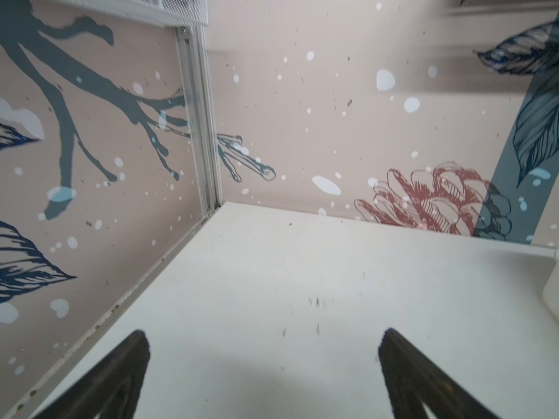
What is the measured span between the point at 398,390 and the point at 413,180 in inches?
17.91

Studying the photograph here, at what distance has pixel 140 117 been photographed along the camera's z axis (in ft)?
1.187

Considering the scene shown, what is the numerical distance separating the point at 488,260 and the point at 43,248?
2.006ft

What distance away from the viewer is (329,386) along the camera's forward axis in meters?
0.234

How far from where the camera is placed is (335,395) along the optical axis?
228 mm

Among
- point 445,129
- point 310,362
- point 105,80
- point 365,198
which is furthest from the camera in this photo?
point 365,198

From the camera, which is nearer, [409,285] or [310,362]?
[310,362]

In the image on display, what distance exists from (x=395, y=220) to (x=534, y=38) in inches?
12.42

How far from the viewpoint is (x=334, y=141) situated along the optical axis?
475 millimetres

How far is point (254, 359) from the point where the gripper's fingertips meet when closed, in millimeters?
186

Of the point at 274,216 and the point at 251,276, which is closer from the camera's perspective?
the point at 251,276

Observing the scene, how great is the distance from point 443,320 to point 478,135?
305mm

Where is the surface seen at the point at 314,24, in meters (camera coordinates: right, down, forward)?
(0.058, -0.296, 0.403)

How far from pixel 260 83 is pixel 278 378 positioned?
0.449m

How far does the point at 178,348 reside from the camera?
25.6 cm

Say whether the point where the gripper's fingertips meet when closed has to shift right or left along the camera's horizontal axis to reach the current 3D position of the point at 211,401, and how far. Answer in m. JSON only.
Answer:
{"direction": "left", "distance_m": 0.056}

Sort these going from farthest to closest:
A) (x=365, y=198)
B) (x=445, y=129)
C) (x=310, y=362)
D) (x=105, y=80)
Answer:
1. (x=365, y=198)
2. (x=445, y=129)
3. (x=105, y=80)
4. (x=310, y=362)

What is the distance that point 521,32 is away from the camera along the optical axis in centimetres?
36.1

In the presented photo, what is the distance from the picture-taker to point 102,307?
33.5cm

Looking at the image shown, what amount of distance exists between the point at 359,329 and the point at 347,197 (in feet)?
0.923

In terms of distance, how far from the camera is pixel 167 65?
15.84 inches

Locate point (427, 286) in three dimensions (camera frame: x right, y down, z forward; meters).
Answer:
(0.200, 0.097, 0.340)

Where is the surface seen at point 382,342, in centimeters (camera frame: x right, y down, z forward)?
(4.0, 4.9, 9.7)

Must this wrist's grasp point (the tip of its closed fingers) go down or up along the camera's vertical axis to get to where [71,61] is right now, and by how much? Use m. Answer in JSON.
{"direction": "up", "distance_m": 0.212}

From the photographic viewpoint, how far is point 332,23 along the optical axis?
397 mm

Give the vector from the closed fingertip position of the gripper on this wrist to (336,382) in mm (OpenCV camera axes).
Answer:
(63, 108, 143)

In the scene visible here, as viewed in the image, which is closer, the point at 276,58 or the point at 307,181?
the point at 276,58
